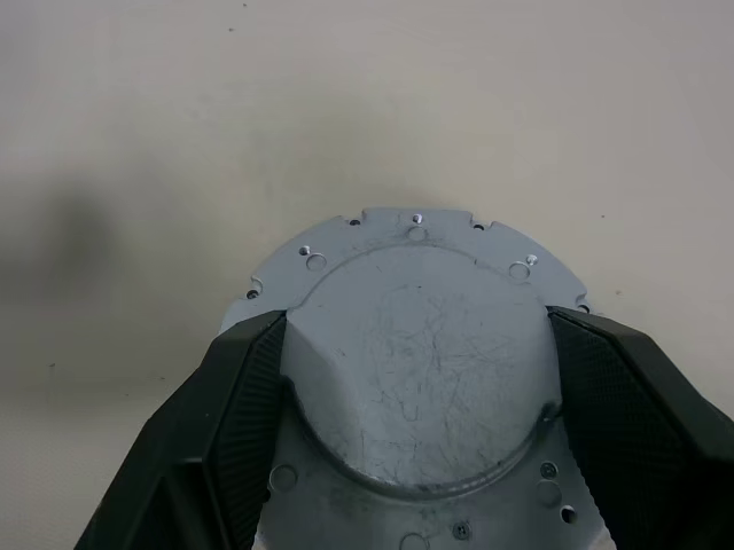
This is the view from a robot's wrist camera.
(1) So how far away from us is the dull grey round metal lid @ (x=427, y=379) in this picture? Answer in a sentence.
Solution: Relative to the camera, the dull grey round metal lid @ (x=427, y=379) sits at a depth of 3.5 inches.
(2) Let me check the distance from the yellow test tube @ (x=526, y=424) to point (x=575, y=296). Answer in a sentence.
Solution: I can't find the yellow test tube in this picture.
